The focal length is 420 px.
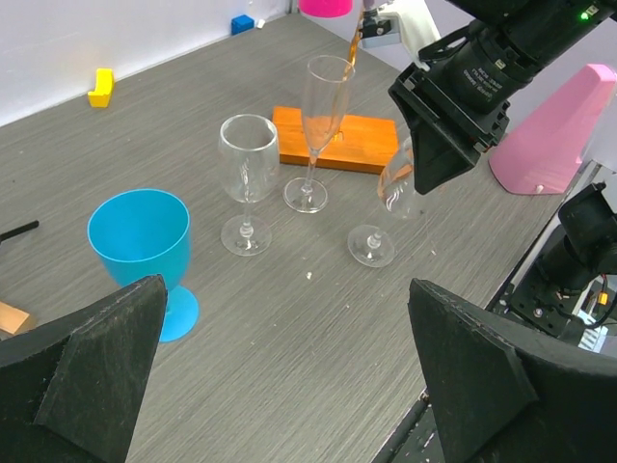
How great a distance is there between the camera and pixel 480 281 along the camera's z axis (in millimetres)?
578

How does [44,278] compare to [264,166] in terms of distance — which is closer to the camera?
[264,166]

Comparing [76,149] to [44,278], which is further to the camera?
[76,149]

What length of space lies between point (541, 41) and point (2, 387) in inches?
13.93

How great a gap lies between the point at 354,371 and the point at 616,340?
35.5 centimetres

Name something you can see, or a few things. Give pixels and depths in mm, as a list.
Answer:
- tall flute (323,106): 480 mm
- pink cone (559,125): 606 mm

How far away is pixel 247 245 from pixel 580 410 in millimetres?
507

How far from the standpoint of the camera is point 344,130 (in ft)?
2.30

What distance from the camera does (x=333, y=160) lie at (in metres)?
0.66

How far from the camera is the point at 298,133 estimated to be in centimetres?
68.3

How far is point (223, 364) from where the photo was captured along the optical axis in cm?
45.7

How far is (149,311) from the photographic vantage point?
13.0 cm

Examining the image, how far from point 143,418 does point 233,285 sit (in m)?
0.18

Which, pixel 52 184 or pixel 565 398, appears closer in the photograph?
pixel 565 398

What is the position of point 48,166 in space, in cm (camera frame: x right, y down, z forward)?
(-38.1, -9.5, 59.2)

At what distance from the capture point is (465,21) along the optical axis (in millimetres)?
779

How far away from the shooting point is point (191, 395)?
0.43 meters

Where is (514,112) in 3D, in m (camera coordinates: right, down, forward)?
(0.391, -0.227, 0.805)
